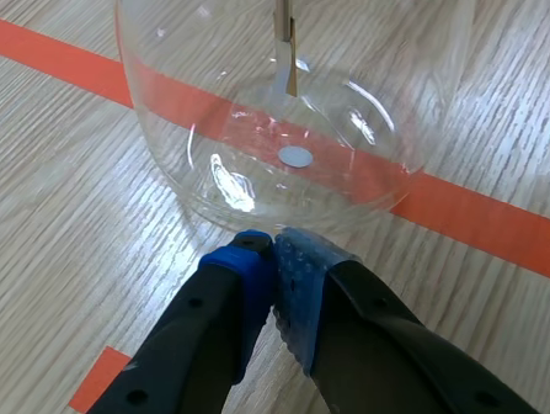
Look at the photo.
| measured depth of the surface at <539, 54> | 196 mm |
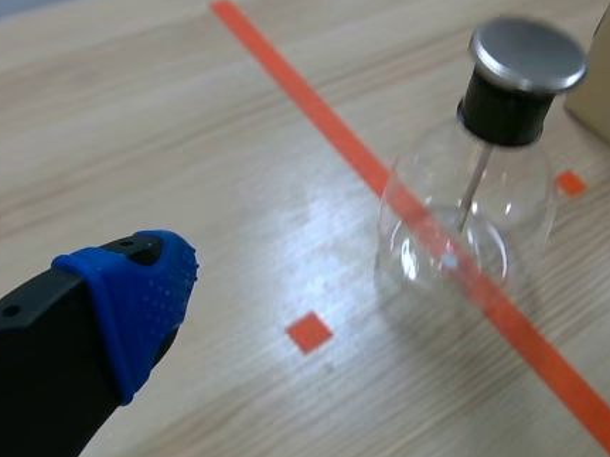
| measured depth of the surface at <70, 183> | 381 mm |
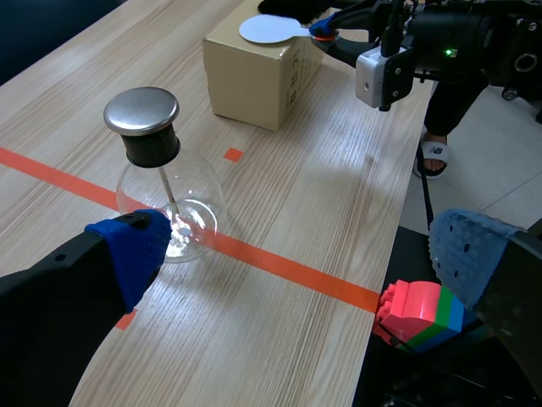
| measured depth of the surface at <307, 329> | 289 mm |
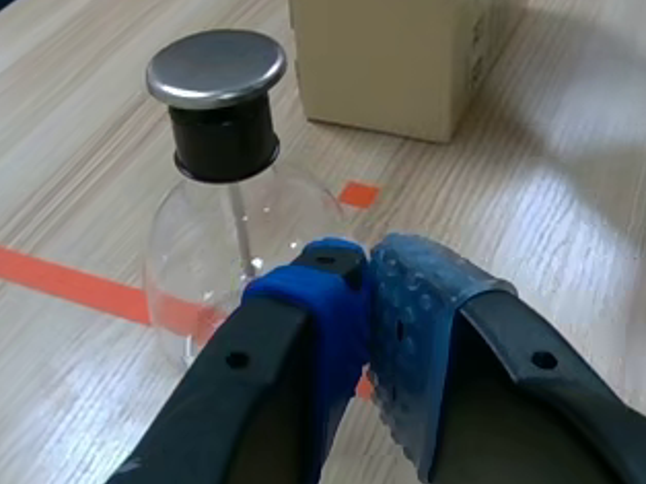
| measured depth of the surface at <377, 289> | 100 mm |
